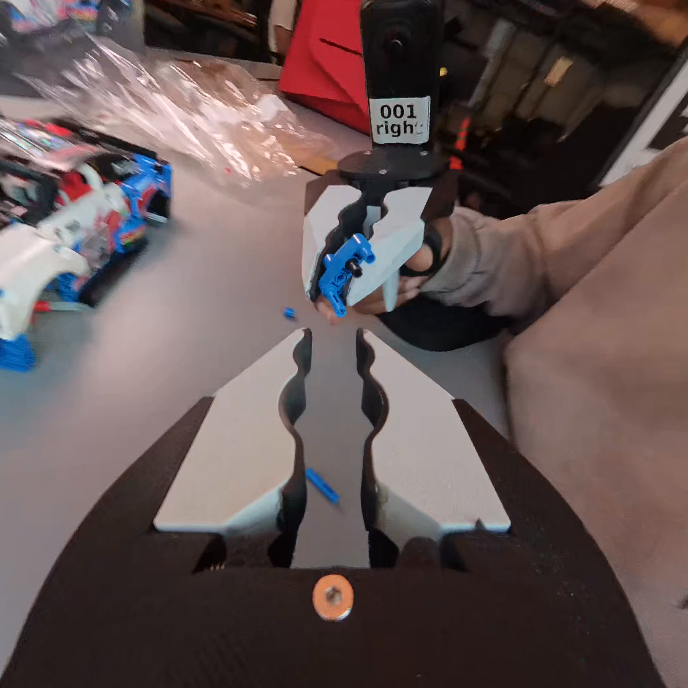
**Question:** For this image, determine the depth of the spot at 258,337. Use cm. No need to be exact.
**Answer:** 27 centimetres.

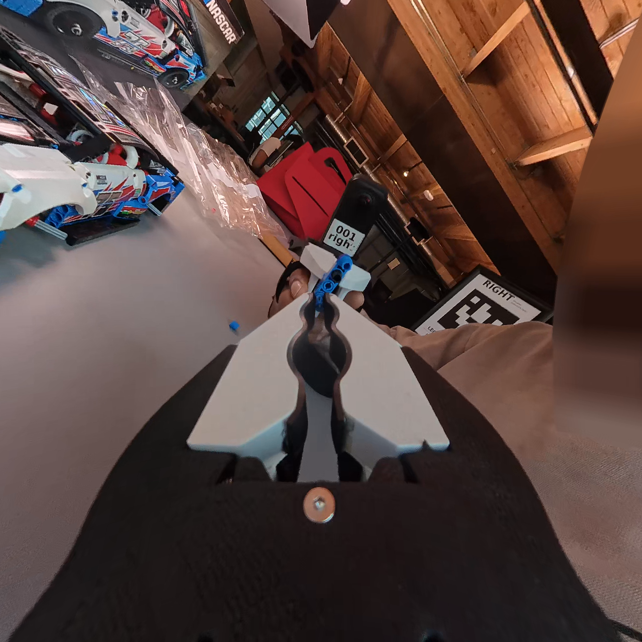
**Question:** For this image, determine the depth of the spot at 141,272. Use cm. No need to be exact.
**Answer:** 23 centimetres.

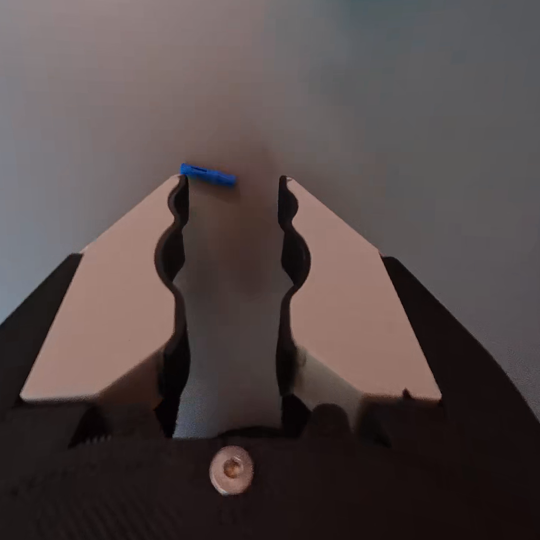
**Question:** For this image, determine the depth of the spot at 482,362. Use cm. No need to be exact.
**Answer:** 8 centimetres.

